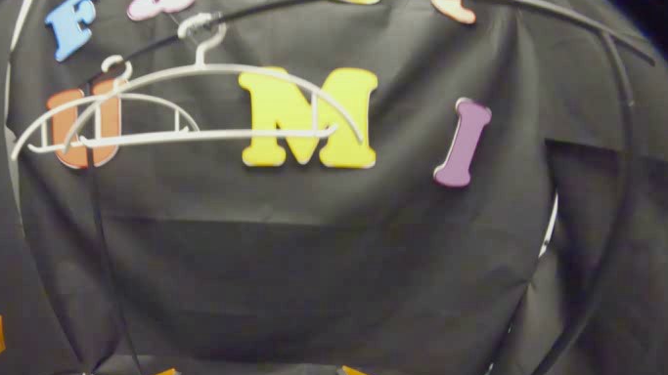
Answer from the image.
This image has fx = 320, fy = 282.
the depth at the point at <175, 333>?
Answer:
814 mm
Would you say the point at <302, 342> sits under 600 mm away from the camera?
Answer:
No
Judging from the image, how far is the point at <419, 327> from the point at <292, 212>?
Answer:
628 mm
How far off is the point at <55, 260> from the point at <114, 181>?
Answer:
327 mm
Please estimate how far the point at <487, 245> lies from the point at <302, 342>.
Answer:
711 mm
Of the two, the point at <487, 245> and the point at <55, 260>, which one is farther back?
Answer:
The point at <487, 245>
